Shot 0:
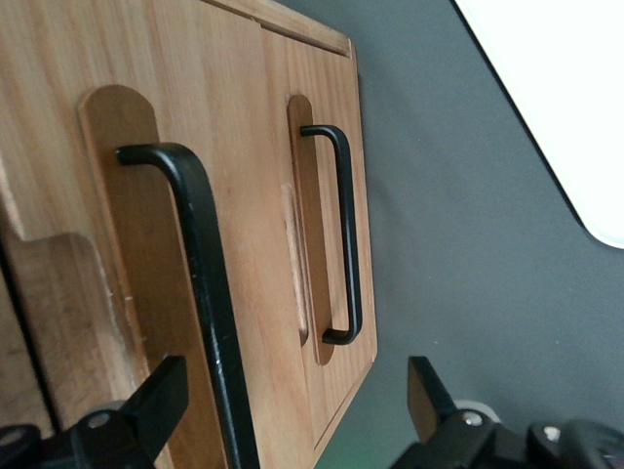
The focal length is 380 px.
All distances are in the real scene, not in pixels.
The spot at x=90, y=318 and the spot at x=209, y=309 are 4.4 cm apart.
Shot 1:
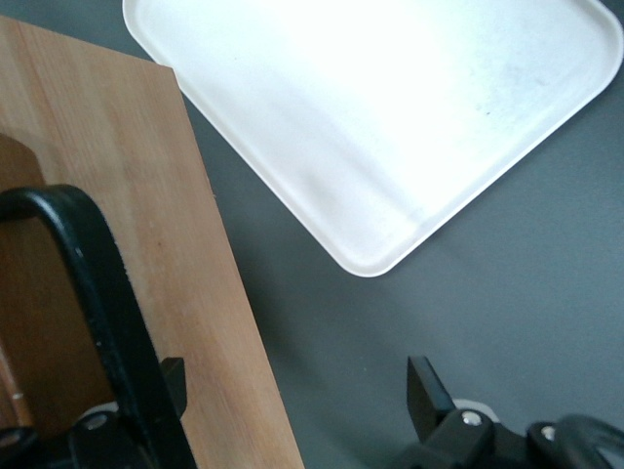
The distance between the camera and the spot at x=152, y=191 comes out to 18.2 cm.
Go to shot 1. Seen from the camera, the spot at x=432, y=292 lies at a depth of 34.1 cm.
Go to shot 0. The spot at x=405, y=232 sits 39.1 cm from the camera.
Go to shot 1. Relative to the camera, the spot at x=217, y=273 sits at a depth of 20.4 cm.
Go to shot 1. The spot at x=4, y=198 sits 10.4 cm from the camera.
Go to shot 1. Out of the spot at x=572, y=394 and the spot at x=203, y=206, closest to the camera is the spot at x=203, y=206.
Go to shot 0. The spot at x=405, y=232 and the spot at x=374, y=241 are 3.6 cm apart.
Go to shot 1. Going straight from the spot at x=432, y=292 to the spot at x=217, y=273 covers 21.2 cm.
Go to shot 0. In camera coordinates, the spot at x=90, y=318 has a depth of 13.6 cm.
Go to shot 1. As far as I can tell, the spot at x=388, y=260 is 34.3 cm from the camera.
